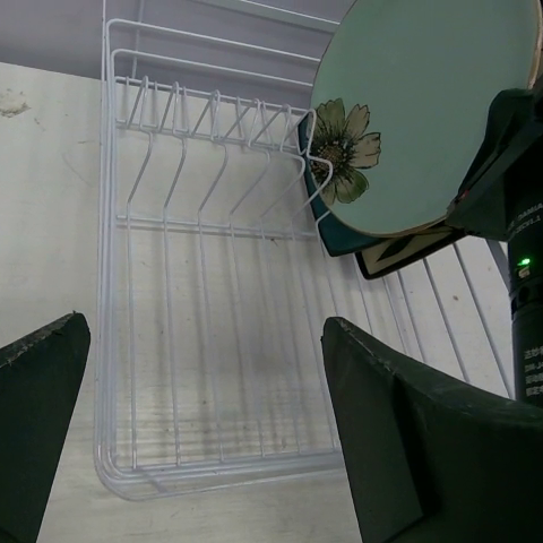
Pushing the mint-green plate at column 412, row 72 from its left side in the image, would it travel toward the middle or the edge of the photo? the edge
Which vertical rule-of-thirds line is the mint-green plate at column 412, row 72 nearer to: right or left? right
